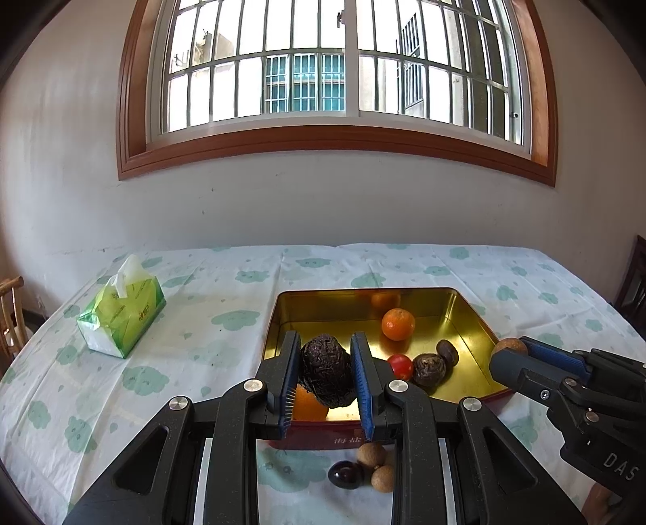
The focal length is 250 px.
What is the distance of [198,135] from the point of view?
63.9 centimetres

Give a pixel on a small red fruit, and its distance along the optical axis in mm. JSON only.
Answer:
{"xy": [400, 367], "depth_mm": 221}

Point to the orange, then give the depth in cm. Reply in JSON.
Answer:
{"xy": [398, 324], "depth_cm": 27.9}

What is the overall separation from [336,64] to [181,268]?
809 millimetres

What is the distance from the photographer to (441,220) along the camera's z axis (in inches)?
26.11

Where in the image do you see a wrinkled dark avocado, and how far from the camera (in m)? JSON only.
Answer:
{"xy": [326, 373], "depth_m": 0.102}

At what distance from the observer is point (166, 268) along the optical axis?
0.462 meters

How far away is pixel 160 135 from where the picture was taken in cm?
63.3

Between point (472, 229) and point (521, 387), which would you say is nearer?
point (521, 387)

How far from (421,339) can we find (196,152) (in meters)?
0.692

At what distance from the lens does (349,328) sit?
312mm

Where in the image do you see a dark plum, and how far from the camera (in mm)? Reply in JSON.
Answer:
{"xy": [345, 474], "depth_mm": 133}

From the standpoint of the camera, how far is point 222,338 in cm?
29.0

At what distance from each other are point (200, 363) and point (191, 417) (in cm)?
21.9

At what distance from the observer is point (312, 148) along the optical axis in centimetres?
57.5

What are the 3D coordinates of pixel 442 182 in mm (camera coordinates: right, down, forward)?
(334, -259, 614)

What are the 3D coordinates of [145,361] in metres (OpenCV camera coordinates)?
(-0.223, 0.110, 0.237)

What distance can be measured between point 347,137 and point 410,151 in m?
0.170

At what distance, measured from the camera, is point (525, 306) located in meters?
0.334

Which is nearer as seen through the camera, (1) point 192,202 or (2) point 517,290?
(2) point 517,290

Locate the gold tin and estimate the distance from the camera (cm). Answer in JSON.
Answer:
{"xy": [476, 323], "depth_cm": 24.7}

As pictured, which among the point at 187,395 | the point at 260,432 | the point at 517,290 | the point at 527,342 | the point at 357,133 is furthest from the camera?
the point at 357,133
